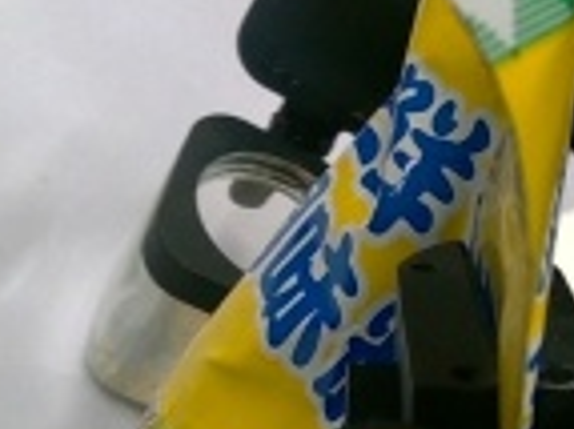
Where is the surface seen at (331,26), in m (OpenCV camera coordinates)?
(0.015, -0.061, 0.290)

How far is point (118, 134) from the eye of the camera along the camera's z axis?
15.43 inches

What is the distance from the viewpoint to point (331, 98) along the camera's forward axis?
30.6 centimetres

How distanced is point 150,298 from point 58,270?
7.1cm

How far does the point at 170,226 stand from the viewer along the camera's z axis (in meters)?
0.263

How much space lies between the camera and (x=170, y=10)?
460mm

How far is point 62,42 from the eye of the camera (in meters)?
0.411

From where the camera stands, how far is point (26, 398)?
0.297 meters

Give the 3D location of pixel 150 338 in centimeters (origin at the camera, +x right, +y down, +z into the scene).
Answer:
(-4.3, 4.1, 28.4)

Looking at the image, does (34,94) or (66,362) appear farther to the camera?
(34,94)

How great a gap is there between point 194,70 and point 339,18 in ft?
0.543

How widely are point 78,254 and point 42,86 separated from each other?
3.44 inches

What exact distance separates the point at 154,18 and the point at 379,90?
0.187 meters

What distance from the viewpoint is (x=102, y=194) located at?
1.204 feet

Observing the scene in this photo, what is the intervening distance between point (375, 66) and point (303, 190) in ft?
0.164

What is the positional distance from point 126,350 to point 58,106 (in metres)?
0.136

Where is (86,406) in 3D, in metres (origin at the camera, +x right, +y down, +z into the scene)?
(-0.068, 0.067, 0.303)

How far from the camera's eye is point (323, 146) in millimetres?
315

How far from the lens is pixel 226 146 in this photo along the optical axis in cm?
29.5
